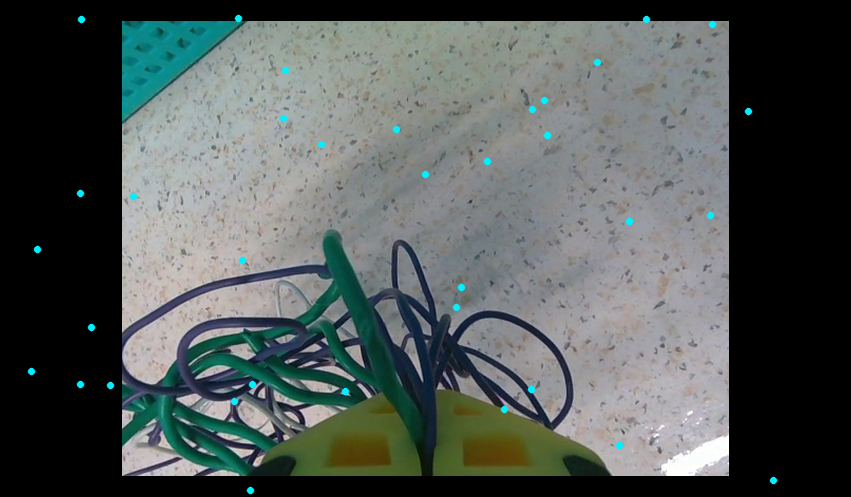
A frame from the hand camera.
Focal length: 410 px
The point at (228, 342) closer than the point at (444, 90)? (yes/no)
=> Yes.
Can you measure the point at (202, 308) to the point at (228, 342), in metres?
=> 0.086 m.
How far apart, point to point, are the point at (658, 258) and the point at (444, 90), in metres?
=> 0.113 m.
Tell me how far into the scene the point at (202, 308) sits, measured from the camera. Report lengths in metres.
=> 0.217 m.
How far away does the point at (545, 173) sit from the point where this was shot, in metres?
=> 0.171 m.
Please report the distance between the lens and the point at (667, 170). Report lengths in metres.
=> 0.158 m.
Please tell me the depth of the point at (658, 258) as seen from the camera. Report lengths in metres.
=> 0.157 m.
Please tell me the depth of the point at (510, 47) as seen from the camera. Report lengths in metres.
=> 0.178 m.
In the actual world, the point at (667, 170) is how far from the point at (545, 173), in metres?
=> 0.045 m.
